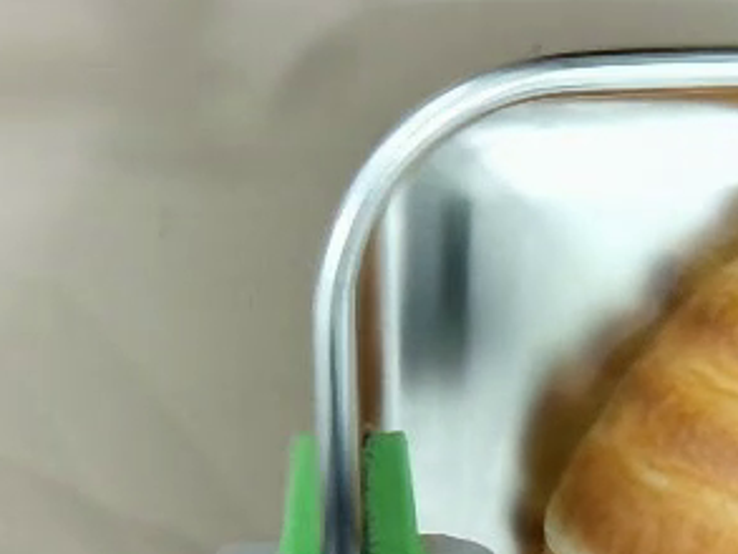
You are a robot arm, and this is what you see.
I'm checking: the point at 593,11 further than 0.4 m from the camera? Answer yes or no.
no
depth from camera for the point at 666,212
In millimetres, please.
167
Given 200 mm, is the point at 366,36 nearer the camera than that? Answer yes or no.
yes
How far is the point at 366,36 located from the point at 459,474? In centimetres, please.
8.9
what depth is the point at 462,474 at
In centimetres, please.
18.4
